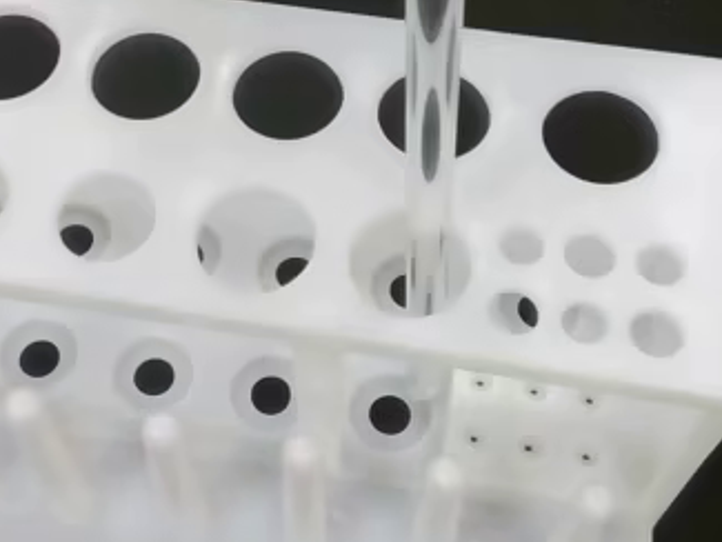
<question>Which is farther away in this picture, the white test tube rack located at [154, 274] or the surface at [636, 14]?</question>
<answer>the surface at [636, 14]</answer>
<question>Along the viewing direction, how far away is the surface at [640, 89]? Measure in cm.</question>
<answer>about 26.8 cm</answer>
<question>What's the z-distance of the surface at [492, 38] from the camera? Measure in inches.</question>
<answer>about 10.7 in</answer>
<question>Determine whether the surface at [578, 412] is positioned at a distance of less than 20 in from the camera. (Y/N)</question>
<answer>Y</answer>
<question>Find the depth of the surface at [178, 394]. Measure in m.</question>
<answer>about 0.328 m</answer>
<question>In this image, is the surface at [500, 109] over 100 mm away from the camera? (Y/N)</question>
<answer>Y</answer>
